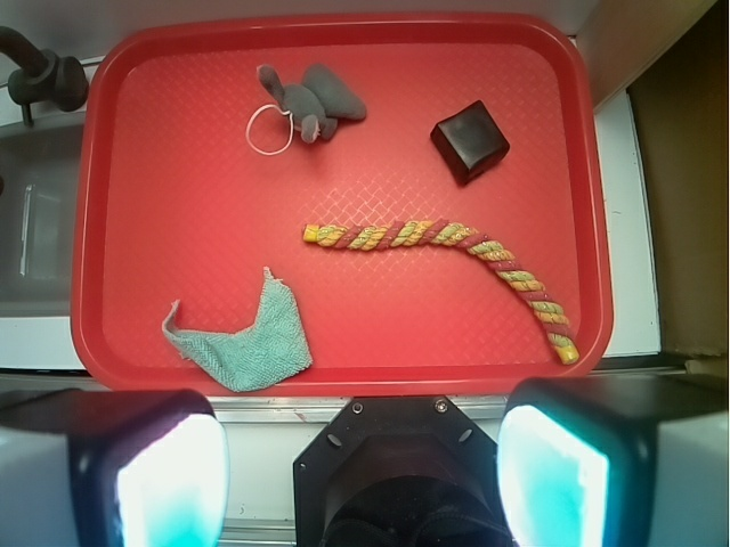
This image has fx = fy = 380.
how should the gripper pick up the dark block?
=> Close on two opposite sides.
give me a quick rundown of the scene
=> A red tray holds a grey plush toy, a black block, a twisted red and yellow rope, and a teal cloth. The items are spread out with clear space between them. Part of a grey sink and a dark faucet show on the left.
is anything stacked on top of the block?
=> No, the top of the block is clear.
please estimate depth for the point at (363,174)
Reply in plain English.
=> In this image, the depth of the point at (363,174) is roughly 315 mm.
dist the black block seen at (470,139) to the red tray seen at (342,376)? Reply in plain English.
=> Measured point to point, the black block seen at (470,139) and the red tray seen at (342,376) are 211 mm apart.
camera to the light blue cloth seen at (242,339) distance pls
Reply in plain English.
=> In this image, the depth of the light blue cloth seen at (242,339) is roughly 290 mm.
